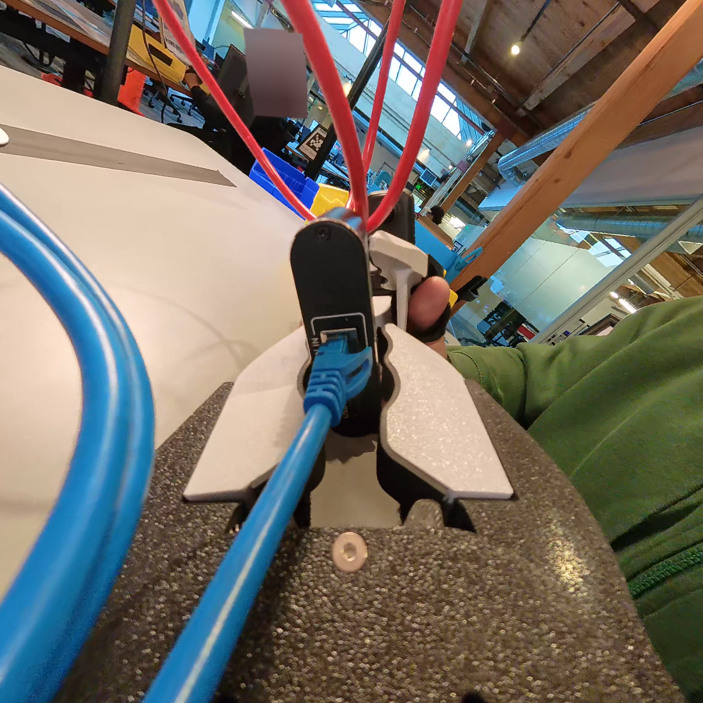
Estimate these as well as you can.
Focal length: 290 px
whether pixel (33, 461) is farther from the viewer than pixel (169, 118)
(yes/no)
No

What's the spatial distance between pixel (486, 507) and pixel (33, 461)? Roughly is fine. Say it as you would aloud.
Six inches

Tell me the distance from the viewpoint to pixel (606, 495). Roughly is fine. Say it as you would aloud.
Nine inches

